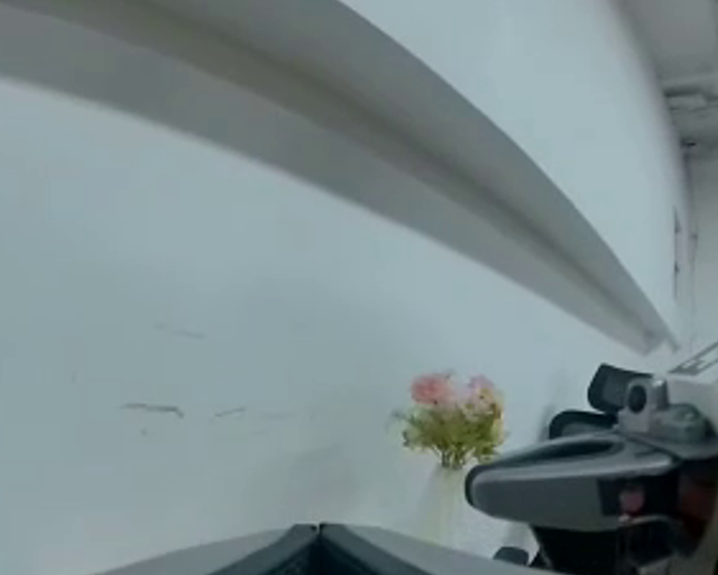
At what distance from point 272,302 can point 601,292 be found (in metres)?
1.483

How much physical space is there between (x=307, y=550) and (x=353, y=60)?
58.9 centimetres

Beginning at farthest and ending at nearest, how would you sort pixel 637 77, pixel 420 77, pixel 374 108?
pixel 637 77
pixel 374 108
pixel 420 77

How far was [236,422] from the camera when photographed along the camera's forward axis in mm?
490

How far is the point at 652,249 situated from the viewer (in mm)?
1539

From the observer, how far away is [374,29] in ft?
1.501

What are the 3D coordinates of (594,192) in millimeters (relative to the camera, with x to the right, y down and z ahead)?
(622, -262, 952)

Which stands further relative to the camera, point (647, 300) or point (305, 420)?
point (647, 300)

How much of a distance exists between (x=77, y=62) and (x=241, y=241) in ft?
1.016

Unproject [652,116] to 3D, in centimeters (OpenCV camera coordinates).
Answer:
(162.3, -98.4, 182.7)

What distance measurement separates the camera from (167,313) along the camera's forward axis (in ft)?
1.445

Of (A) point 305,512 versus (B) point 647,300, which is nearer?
(A) point 305,512

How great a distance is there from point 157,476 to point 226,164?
0.422m

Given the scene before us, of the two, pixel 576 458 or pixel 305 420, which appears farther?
pixel 305 420

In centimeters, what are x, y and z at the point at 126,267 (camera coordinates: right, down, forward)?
(-27.3, -3.0, 41.1)

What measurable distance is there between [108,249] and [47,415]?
0.206m

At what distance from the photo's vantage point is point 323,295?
0.593m

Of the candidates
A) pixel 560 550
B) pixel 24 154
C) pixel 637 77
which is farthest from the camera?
pixel 637 77

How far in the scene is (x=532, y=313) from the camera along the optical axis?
1047 mm

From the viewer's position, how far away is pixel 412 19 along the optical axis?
1.636 feet

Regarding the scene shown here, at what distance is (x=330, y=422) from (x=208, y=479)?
0.213 meters

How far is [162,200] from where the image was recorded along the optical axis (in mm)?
441

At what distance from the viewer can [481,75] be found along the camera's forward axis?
23.78 inches
